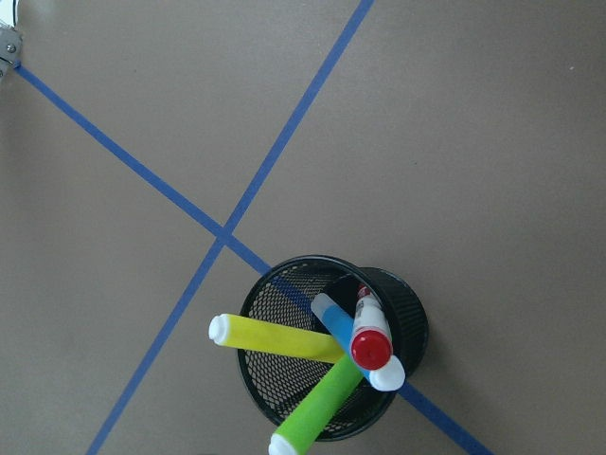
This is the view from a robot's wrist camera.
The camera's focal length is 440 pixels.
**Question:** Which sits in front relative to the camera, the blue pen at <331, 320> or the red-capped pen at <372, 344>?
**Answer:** red-capped pen

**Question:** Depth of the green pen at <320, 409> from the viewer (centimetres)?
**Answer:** 20.0

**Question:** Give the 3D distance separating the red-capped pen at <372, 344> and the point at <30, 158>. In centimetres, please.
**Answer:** 47.0

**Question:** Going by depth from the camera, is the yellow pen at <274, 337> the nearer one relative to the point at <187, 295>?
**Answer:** Yep.

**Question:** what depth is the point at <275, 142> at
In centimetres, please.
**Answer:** 35.1

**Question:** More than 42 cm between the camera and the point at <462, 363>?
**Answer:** Nope.

